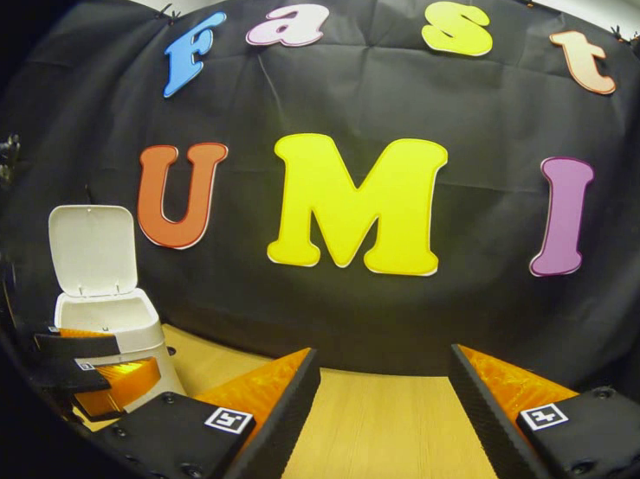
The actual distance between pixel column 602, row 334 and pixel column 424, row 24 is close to 124.4 cm.
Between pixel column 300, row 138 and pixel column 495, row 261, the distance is 57.3 cm.
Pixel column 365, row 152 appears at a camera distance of 59.6 cm.
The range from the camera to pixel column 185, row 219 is 71.2 cm.
